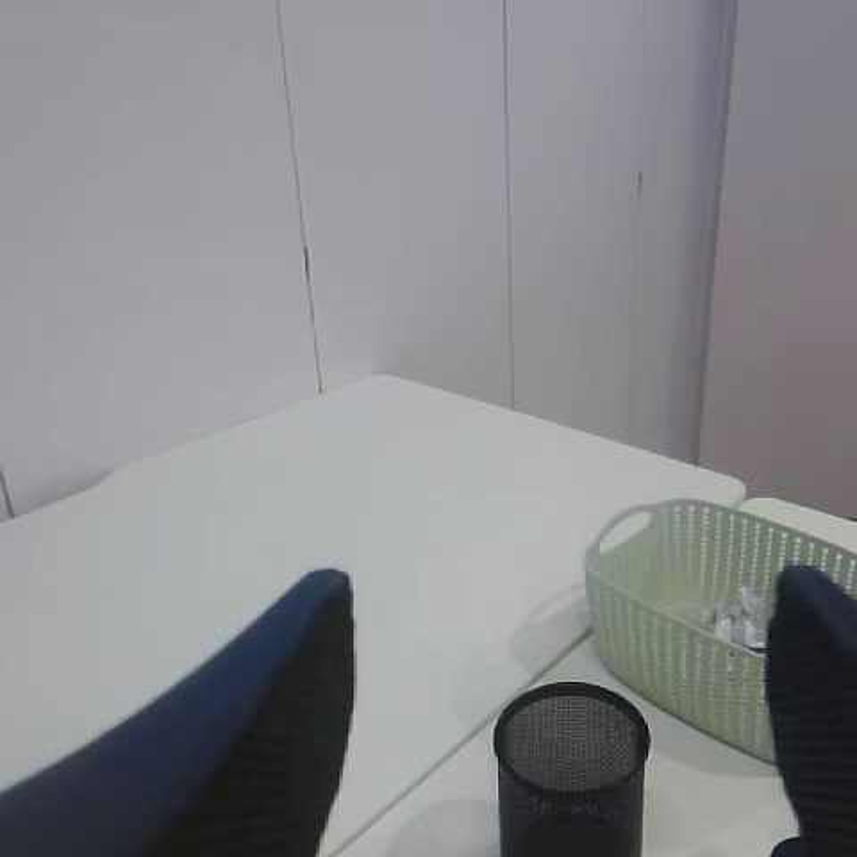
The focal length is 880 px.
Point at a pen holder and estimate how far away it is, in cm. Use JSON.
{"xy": [572, 770], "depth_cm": 53.4}
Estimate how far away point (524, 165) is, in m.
1.508
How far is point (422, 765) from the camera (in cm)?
63.6
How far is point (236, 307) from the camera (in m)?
1.133
